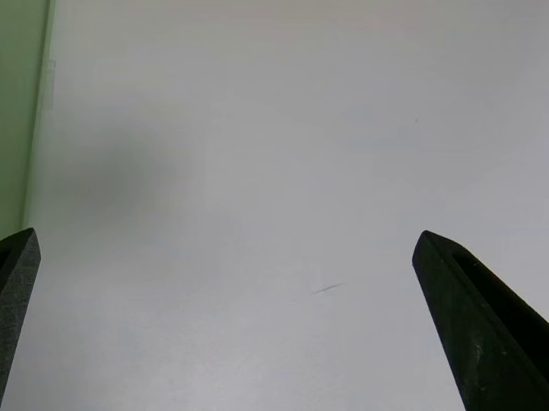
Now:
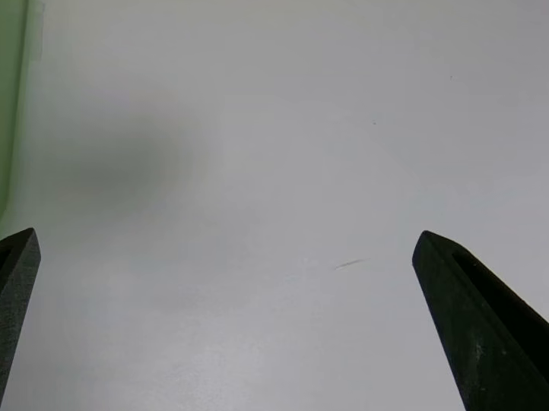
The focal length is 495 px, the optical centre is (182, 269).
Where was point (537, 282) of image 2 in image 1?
hidden
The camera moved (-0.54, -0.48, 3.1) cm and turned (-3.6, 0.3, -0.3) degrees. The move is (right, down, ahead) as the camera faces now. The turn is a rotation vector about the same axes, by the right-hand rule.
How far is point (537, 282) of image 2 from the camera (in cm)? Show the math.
Match in image 1: hidden, so can't triangulate
Depth by eye ≈ 31.8 cm
